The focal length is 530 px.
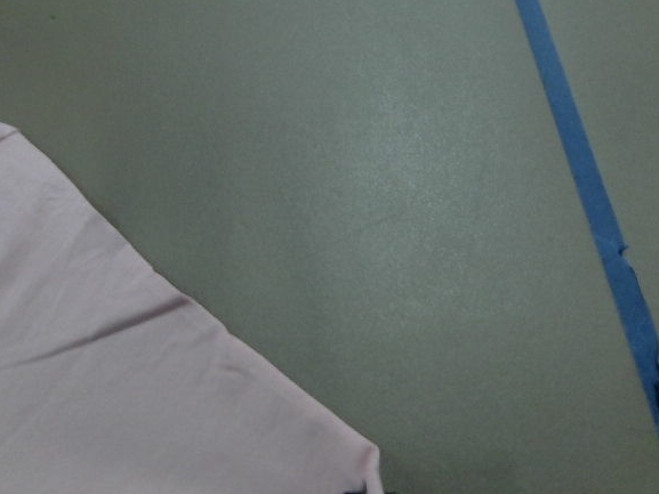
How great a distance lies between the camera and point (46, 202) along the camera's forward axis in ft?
0.66

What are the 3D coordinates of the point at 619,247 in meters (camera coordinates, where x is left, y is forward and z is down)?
(-0.102, 0.185, 0.000)

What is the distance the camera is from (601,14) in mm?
228

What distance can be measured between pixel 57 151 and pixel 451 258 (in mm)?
161

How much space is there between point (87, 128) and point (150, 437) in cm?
12.7

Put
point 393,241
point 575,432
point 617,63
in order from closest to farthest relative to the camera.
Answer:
1. point 575,432
2. point 393,241
3. point 617,63

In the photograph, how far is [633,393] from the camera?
6.55 inches

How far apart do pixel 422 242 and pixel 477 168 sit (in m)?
0.04

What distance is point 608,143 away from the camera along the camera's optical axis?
20.2 centimetres

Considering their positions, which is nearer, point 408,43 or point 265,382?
point 265,382

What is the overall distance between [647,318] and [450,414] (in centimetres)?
7.3

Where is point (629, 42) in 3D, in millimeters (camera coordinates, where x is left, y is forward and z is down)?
(-126, 221, -86)

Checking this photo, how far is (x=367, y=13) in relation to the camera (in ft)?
0.77

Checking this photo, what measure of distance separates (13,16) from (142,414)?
19.8 centimetres

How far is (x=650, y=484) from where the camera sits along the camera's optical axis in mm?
156

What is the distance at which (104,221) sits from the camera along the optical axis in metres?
0.20

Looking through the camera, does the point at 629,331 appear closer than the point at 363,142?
Yes

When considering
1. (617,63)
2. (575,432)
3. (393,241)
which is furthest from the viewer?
(617,63)

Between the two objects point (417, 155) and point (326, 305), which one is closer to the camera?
point (326, 305)

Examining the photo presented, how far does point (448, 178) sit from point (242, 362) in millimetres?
100

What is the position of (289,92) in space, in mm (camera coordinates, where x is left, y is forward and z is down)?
(17, 218, -64)

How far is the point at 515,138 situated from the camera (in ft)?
0.67

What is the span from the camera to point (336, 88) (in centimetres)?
21.8
